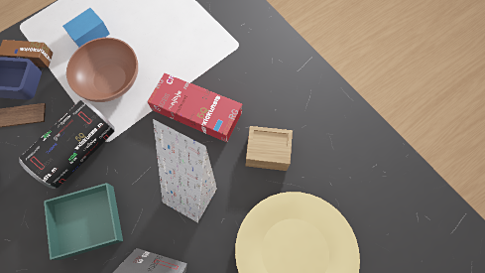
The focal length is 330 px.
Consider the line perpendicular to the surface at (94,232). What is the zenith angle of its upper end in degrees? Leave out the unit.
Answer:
0
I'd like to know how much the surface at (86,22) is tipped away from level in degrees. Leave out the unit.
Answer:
0
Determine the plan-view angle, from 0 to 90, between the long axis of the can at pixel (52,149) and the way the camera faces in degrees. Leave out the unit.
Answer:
38
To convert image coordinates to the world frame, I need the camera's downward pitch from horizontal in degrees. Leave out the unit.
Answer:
69
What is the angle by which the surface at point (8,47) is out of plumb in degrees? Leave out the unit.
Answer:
90
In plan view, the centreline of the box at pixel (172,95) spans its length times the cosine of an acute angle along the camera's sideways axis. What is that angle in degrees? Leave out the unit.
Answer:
24
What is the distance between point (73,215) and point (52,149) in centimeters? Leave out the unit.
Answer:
10.2
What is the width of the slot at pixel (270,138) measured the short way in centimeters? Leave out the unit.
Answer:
1.9
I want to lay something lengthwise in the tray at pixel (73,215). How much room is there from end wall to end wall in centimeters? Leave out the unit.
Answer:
8.7
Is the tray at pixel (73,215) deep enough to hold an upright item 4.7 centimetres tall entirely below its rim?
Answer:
No.
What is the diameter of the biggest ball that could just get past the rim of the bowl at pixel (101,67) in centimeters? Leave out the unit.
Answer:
10.8
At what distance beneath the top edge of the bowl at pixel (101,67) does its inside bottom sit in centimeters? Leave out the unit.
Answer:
3.3
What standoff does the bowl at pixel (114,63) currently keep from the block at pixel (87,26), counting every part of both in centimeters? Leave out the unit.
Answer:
2.1
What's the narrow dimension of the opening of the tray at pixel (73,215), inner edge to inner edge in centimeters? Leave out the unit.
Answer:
7.7
